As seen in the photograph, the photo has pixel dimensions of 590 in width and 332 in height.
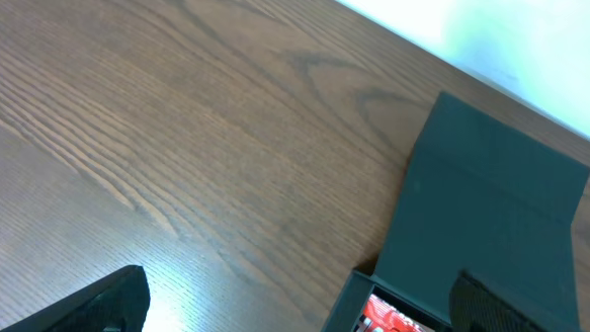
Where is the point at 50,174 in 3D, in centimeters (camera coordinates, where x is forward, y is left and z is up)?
(37.7, 28.2, -1.0)

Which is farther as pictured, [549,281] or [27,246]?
[27,246]

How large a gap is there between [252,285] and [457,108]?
0.32m

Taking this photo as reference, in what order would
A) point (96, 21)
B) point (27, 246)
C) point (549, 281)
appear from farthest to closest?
1. point (96, 21)
2. point (27, 246)
3. point (549, 281)

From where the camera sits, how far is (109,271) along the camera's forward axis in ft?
1.17

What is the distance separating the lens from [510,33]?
351 mm

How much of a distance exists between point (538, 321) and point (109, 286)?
0.306 feet

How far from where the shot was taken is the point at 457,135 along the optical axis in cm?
39.5

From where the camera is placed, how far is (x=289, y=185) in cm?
38.0

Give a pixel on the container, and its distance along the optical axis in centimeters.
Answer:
[497,209], 36.3 centimeters

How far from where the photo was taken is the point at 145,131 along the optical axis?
0.39 meters

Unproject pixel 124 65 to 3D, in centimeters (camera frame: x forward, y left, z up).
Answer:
(40.5, 21.0, 12.4)

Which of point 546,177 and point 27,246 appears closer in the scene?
point 27,246

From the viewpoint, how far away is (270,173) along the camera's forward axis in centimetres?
38.2

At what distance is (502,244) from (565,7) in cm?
23.4

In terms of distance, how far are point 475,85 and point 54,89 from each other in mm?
519

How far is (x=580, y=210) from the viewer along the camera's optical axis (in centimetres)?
38.2

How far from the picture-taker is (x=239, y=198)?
1.233 feet
